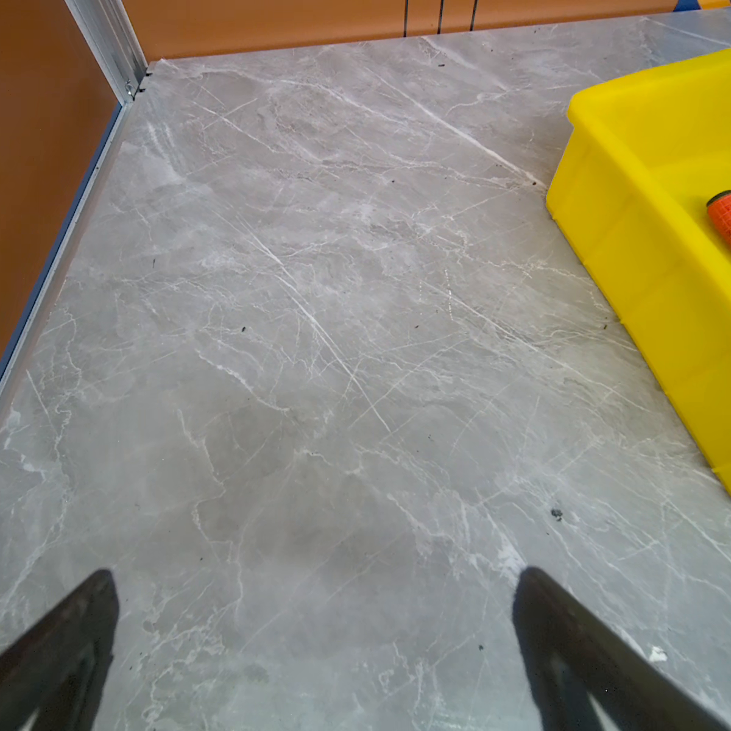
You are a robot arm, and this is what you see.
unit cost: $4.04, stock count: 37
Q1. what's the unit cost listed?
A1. the unit cost is $4.04.

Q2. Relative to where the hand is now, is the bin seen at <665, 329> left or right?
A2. Going by the photo, right.

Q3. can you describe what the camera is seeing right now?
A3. the view looks down at a mostly empty grey marble-patterned surface with white veins and a few dark specks. a yellow plastic bin sits at the right edge with something red partly visible inside, and orange-brown panels border the back and left. two dark, blurry gripper fingers show at the bottom corners.

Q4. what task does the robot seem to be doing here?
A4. maybe picking or placing items around a container, but it's not clear

